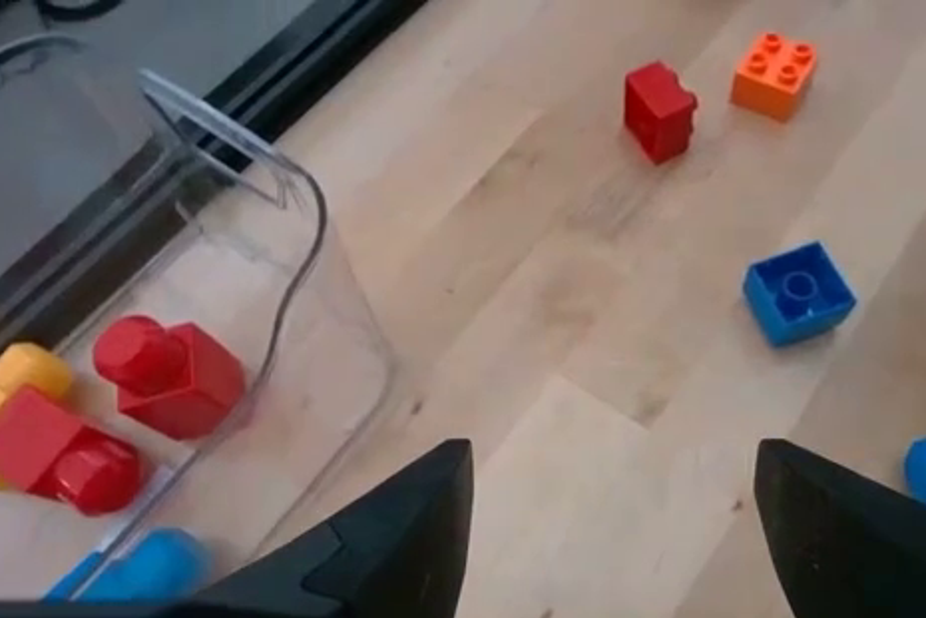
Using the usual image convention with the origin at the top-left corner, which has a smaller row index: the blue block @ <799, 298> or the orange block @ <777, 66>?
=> the orange block
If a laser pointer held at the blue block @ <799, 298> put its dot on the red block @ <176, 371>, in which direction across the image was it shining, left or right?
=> left
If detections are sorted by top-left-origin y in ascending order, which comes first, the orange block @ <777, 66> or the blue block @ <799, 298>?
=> the orange block
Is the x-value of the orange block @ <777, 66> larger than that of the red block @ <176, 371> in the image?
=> yes
